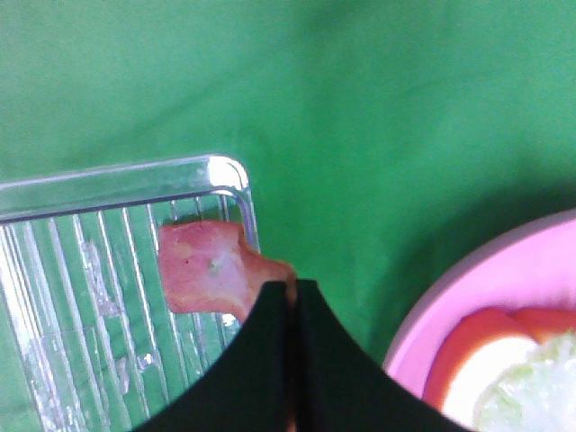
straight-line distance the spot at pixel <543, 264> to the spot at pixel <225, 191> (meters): 0.14
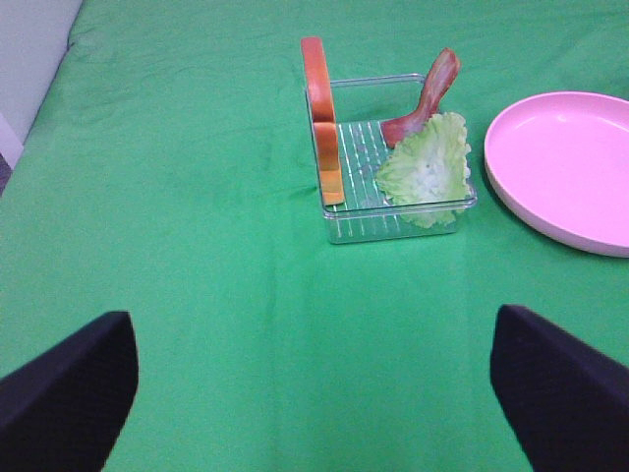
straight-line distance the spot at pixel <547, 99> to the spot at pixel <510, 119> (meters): 0.05
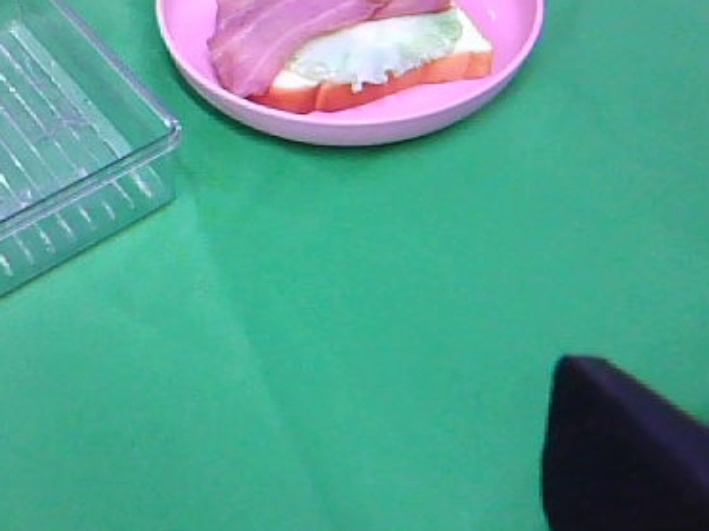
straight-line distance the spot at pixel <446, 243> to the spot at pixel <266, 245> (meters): 0.08
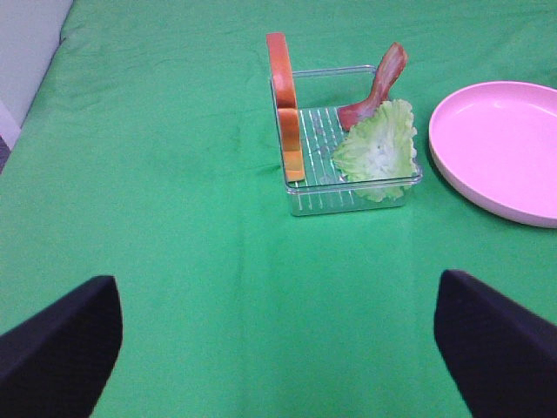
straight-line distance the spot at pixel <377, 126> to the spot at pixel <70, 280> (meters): 0.35
